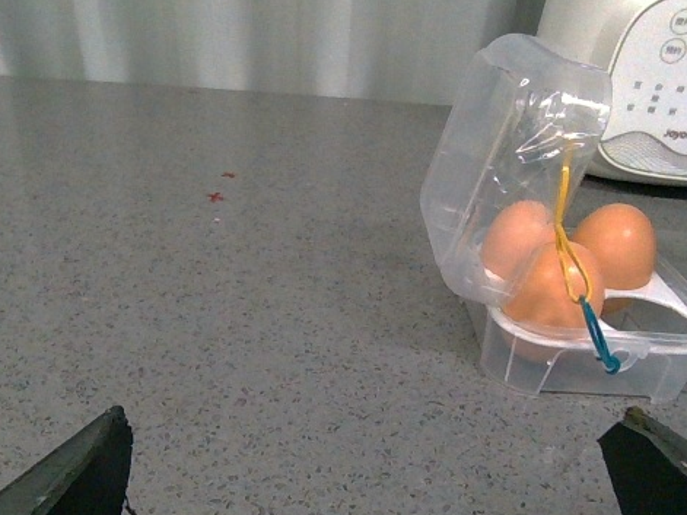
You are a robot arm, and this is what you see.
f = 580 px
Straight-line range from the fingertips to the egg near (619, 235): 24 centimetres.
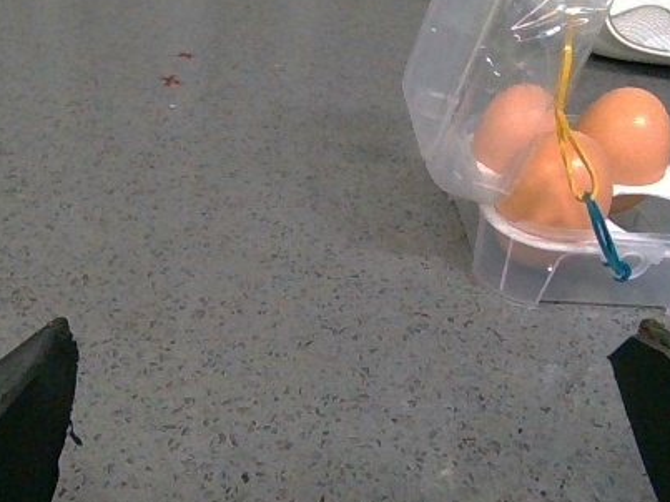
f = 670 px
Straight-line range from the fingertips to the egg near (625, 120): 24 centimetres.
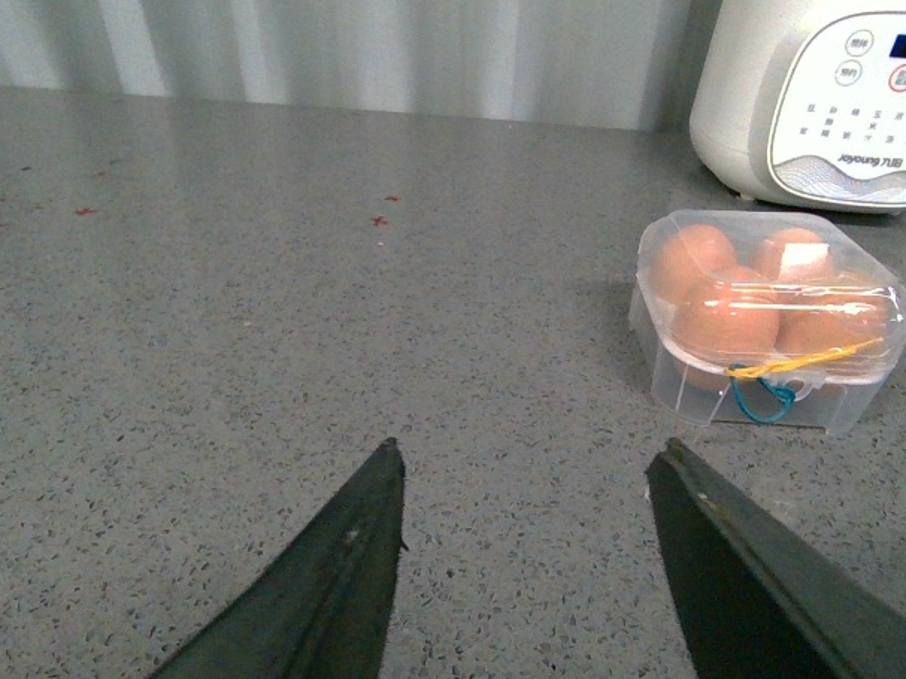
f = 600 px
Straight-line range from the fingertips to the egg near (699, 249): 21 centimetres.
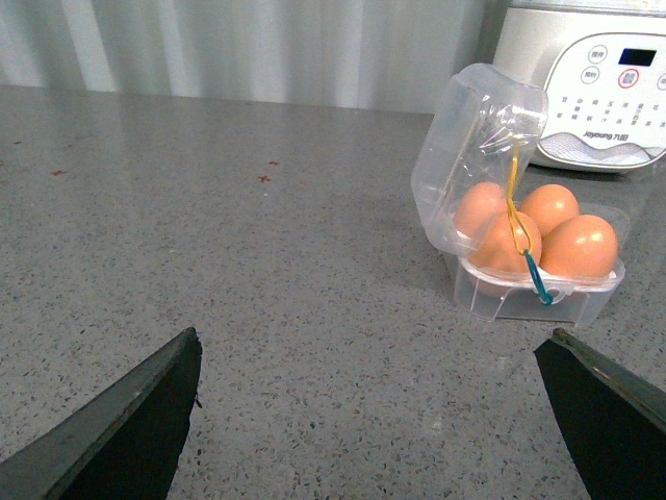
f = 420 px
Straight-line range from the fingertips to the egg near (581, 247): 20 centimetres.
